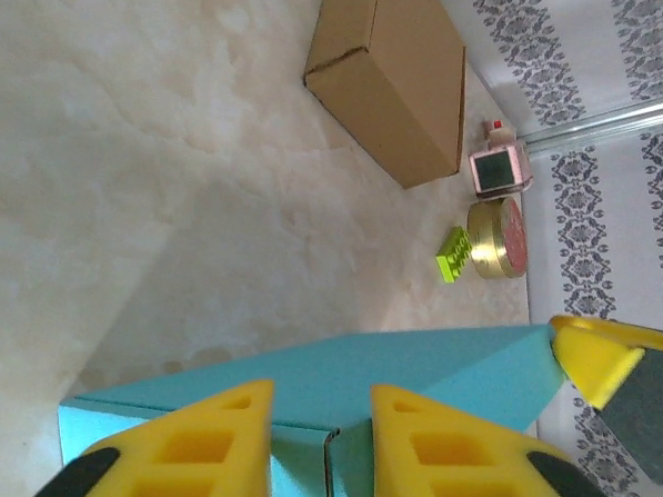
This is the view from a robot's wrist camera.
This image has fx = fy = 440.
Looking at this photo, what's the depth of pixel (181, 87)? I'd estimate 222mm.
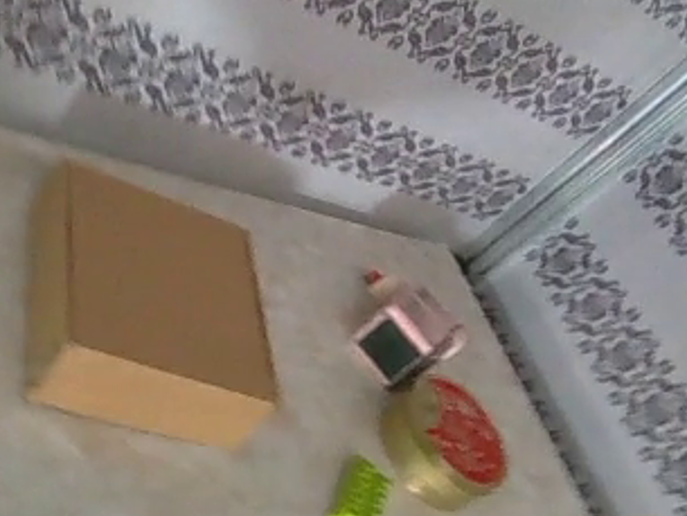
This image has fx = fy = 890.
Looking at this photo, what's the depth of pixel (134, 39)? I'd estimate 639mm.
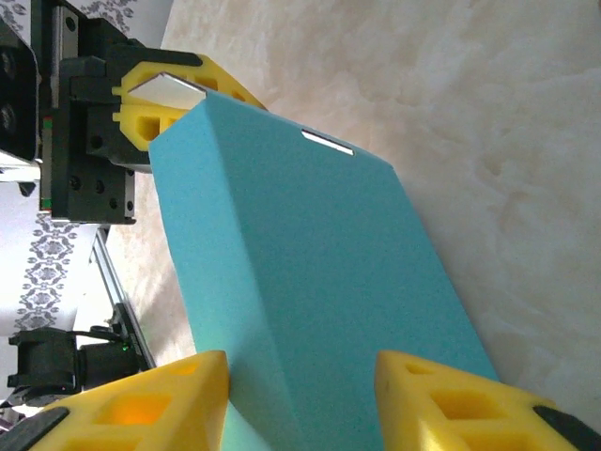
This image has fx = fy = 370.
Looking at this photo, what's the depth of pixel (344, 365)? I'd estimate 100mm.
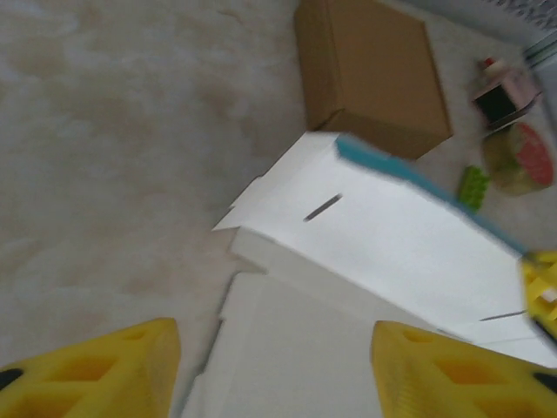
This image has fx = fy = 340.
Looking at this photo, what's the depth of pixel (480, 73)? I'd estimate 540mm.
